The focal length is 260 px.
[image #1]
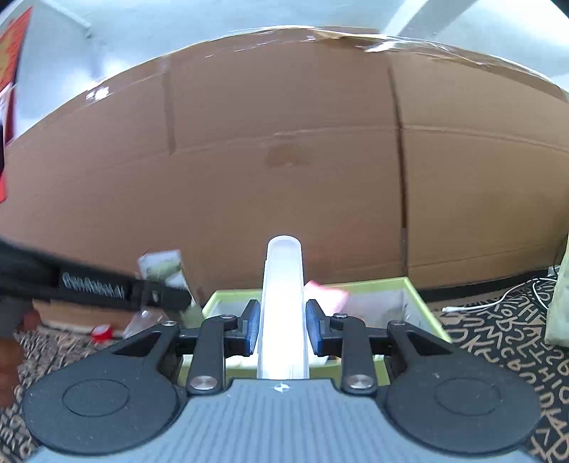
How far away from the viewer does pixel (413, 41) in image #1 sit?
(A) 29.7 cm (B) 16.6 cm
(A) 29.7 cm
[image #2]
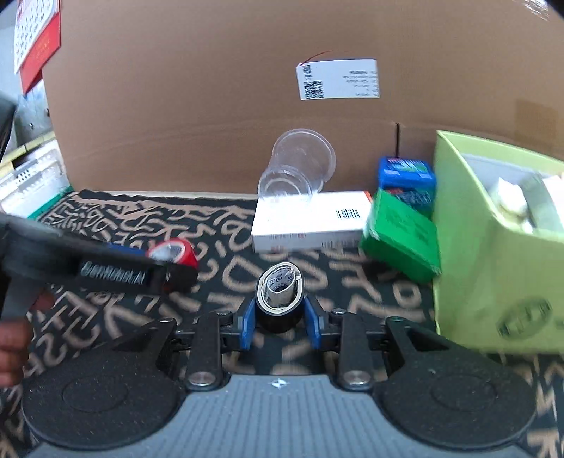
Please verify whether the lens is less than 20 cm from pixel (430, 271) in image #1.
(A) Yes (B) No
(B) No
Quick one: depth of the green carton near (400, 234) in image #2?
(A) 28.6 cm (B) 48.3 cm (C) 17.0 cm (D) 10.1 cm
(C) 17.0 cm
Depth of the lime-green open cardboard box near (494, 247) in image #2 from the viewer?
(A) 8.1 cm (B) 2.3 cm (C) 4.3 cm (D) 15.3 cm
(A) 8.1 cm
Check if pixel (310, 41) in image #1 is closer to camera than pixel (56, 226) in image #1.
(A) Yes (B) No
(A) Yes
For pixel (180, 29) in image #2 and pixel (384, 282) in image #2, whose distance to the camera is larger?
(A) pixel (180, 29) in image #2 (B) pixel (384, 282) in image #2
(A) pixel (180, 29) in image #2
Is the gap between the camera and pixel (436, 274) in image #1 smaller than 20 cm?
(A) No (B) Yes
(A) No
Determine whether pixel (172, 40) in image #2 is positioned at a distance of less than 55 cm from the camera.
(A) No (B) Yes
(B) Yes
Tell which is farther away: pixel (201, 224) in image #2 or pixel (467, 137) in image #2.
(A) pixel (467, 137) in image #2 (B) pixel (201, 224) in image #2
(B) pixel (201, 224) in image #2
